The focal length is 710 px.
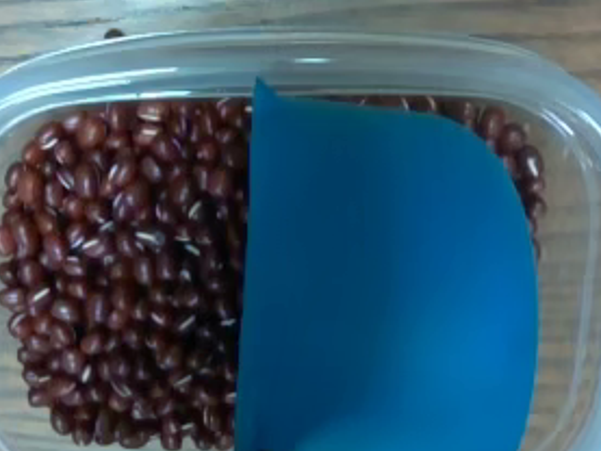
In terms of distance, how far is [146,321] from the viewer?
0.557ft

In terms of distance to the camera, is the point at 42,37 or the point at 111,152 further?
the point at 42,37

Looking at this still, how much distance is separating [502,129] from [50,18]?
0.129 m

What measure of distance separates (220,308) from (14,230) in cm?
5.3

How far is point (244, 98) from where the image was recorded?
167mm

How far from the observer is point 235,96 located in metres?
0.151

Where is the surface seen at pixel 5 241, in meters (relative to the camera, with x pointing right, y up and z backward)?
(-0.070, -0.004, -0.163)

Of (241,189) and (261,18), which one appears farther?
(261,18)

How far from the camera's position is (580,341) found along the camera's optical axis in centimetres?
23.7

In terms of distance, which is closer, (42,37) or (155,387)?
(155,387)

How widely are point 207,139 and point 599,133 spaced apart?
0.280 feet

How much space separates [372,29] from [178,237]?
0.088 metres

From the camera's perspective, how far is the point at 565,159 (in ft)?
0.720

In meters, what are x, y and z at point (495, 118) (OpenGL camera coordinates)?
(0.045, 0.025, -0.169)

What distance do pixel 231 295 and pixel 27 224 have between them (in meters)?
0.052

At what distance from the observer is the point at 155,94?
14.4 centimetres

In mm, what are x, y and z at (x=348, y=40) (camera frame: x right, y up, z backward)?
(9, 38, -147)

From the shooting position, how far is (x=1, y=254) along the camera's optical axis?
0.541ft

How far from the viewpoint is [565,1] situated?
8.37 inches

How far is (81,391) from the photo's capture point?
17.2 centimetres

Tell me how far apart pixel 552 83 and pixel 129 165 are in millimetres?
95
